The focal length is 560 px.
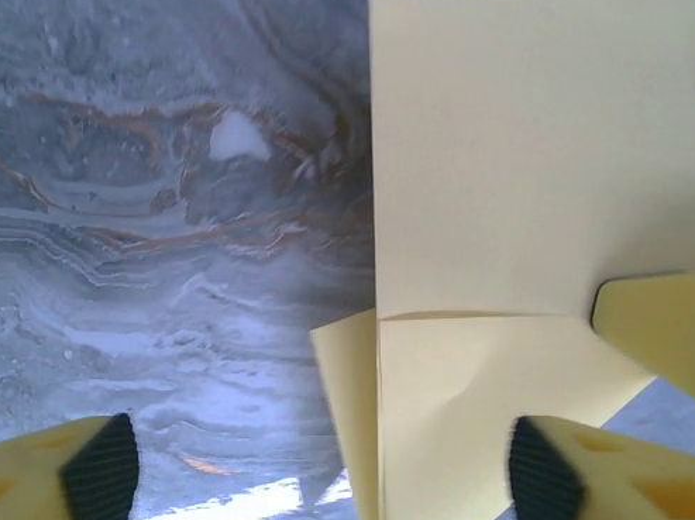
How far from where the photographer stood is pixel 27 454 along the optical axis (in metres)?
0.074

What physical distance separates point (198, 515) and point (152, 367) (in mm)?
53

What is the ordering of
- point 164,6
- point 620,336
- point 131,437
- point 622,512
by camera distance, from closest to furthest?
1. point 622,512
2. point 131,437
3. point 620,336
4. point 164,6

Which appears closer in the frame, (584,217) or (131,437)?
(131,437)

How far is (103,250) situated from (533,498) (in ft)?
0.462

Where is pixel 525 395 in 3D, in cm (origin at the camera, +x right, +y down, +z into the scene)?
(5.2, 4.0, 16.7)

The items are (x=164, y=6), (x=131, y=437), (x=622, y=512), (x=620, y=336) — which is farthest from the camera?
(x=164, y=6)

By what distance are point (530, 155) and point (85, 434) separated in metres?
0.135

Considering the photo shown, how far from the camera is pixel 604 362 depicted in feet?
0.544

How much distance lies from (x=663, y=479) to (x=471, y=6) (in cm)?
13.2

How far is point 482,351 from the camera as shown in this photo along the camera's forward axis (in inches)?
6.54

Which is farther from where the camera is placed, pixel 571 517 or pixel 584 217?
pixel 584 217

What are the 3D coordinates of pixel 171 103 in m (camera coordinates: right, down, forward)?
(-0.059, -0.052, 0.180)

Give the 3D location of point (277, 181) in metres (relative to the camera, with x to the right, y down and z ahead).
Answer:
(-0.026, -0.028, 0.197)

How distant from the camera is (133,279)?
0.576 feet

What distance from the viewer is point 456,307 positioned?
0.165 metres

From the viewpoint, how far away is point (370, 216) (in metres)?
0.214

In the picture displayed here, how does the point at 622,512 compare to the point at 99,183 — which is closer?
the point at 622,512

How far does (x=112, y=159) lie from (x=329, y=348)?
0.309ft

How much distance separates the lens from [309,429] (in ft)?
0.669

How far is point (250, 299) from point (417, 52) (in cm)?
9.8

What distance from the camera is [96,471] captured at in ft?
0.261

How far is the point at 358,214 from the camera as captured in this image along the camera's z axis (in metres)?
0.212
